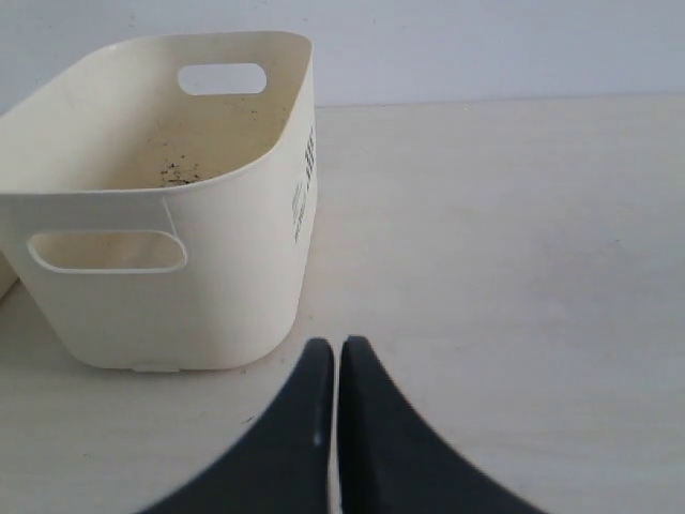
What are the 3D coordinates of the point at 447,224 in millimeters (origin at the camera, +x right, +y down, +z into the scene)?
(89, -9, 439)

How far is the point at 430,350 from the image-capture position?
0.33 meters

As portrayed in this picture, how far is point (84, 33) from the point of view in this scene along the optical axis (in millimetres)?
621

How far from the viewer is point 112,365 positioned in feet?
1.08

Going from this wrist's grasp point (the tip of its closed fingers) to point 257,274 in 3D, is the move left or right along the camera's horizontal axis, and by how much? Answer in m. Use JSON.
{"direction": "left", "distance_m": 0.045}

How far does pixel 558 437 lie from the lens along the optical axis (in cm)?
28.1

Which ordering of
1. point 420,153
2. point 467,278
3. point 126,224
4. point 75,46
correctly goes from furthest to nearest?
point 75,46
point 420,153
point 467,278
point 126,224

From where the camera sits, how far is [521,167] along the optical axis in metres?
0.50

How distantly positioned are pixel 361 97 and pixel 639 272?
38.1 cm

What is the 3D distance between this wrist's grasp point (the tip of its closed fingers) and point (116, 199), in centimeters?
16.0

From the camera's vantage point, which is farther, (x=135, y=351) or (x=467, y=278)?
(x=467, y=278)

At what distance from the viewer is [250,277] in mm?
285

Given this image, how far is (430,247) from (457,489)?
14.04 inches

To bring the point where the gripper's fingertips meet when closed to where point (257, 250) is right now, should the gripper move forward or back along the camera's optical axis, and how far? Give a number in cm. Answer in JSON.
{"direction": "forward", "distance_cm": 15.9}

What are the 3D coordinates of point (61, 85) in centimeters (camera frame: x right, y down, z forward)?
(-19.3, -10.4, 36.9)

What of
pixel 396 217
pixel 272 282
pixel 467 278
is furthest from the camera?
pixel 396 217

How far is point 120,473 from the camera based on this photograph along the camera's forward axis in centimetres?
28.0

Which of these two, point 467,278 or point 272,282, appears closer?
point 272,282

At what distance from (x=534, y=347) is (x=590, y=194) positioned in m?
0.19

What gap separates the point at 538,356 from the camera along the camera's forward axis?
1.064ft

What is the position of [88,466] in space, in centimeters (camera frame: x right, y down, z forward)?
(-13.5, 12.3, 28.5)

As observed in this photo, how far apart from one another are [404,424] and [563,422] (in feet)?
0.80

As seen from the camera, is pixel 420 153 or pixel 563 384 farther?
pixel 420 153

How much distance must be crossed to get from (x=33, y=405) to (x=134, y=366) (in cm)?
6.1

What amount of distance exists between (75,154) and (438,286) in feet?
0.90

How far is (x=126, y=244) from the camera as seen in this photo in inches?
17.15

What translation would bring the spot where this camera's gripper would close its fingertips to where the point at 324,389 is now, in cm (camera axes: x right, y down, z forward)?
(-0.2, -0.5, -2.8)
